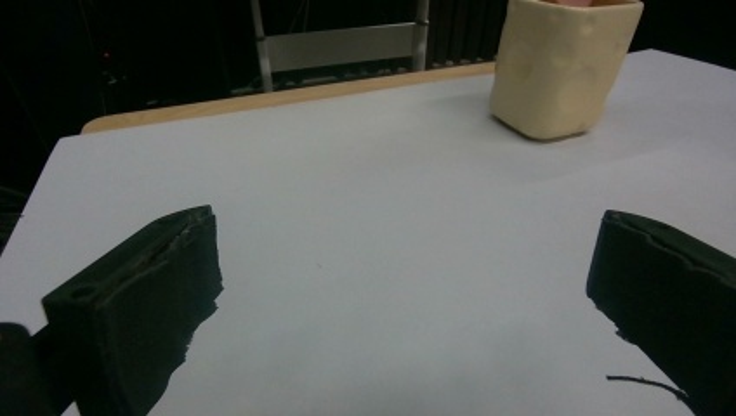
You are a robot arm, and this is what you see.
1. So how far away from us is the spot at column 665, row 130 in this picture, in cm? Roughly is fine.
Approximately 36 cm
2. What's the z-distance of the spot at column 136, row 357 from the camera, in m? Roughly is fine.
Approximately 0.06 m
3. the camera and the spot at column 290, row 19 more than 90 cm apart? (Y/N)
Y
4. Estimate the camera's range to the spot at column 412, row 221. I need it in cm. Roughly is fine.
Approximately 25 cm
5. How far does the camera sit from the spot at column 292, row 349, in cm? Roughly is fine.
Approximately 18 cm
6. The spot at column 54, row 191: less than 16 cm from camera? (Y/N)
N
